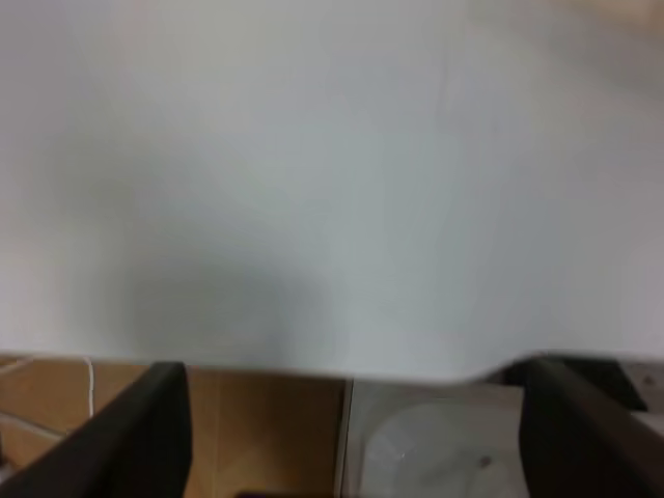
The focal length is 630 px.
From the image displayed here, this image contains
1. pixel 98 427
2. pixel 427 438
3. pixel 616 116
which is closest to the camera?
pixel 98 427

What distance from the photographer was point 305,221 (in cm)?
32.3

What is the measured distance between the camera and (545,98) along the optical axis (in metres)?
0.301

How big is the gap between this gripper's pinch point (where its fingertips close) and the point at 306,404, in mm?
926

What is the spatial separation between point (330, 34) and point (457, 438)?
41.8 centimetres

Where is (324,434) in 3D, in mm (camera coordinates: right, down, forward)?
(-22, 299, 1041)

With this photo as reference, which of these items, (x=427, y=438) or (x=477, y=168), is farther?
(x=427, y=438)

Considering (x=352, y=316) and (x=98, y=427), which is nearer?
(x=98, y=427)

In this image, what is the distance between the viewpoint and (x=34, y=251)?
331 millimetres

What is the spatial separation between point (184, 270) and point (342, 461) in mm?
384

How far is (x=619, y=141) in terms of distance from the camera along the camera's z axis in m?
0.308

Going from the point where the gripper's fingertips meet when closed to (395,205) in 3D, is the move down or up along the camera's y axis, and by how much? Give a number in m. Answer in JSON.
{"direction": "up", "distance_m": 0.054}

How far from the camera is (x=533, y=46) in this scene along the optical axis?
29.4cm

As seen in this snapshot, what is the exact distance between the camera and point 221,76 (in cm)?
29.9

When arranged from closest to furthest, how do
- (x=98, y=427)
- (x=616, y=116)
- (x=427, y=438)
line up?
1. (x=98, y=427)
2. (x=616, y=116)
3. (x=427, y=438)

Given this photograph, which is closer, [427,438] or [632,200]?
[632,200]

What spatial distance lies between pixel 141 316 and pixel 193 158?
0.094 meters

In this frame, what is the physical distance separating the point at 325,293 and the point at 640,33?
7.69 inches

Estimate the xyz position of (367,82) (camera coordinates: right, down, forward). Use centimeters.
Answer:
(1.4, -8.1, 29.9)

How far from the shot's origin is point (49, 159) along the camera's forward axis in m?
0.314

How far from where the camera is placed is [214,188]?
31.8cm

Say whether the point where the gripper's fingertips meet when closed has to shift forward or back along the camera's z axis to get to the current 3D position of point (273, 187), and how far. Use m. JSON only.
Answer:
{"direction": "forward", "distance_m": 0.194}

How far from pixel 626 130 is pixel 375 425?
1.262 feet

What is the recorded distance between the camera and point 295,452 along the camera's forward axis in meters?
1.054

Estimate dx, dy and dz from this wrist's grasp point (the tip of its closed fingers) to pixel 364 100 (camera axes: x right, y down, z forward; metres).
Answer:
(0.009, -0.103, 0.178)

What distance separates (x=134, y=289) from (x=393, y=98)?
169 millimetres

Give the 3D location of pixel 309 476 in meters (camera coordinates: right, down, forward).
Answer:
(-0.048, 0.378, 1.069)
